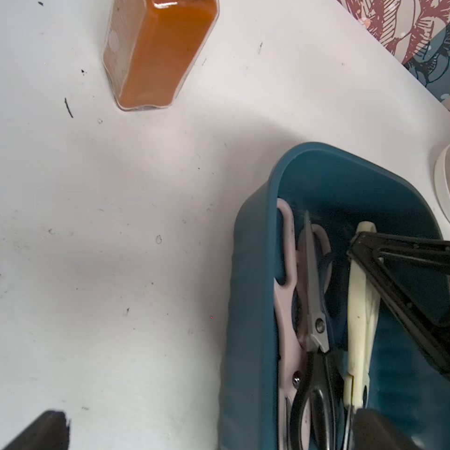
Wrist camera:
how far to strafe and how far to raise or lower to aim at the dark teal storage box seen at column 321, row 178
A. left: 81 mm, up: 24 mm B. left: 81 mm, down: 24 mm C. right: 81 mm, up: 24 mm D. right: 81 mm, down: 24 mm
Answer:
C.
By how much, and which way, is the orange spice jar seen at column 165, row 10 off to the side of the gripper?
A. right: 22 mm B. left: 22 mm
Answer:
B.
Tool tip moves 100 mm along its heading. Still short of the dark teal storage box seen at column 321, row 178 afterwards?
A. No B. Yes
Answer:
B.
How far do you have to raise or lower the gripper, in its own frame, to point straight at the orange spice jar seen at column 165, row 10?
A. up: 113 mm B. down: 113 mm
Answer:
A.
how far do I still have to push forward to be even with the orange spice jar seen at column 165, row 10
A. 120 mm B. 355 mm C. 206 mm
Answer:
A.
